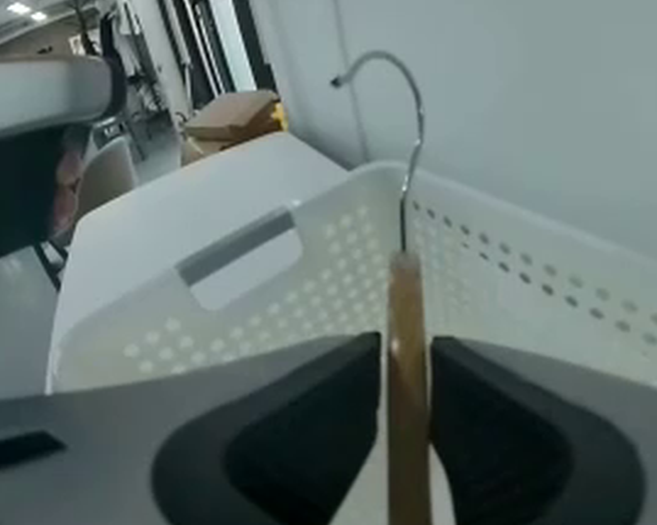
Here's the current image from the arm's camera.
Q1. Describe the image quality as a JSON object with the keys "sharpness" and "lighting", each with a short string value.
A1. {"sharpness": "soft and somewhat blurry", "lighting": "dim and cool-toned, with bright ceiling lights at the top left"}

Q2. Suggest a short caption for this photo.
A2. Gripper holding a hanger over a basket

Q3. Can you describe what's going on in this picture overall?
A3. A gripper with dark pads holds a wooden piece topped by a metal hook, in front of a white plastic basket with rows of holes. The basket sits on a white table beside a pale wall. Behind it are a cardboard box, a chair and a room with ceiling lights.

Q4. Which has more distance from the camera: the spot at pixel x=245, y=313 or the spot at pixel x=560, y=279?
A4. From the camera's viewpoint, the farther of the spot at pixel x=560, y=279 and the spot at pixel x=245, y=313 is the spot at pixel x=245, y=313.

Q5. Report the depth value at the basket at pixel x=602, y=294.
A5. Measured from the camera, the basket at pixel x=602, y=294 is 0.174 meters away.

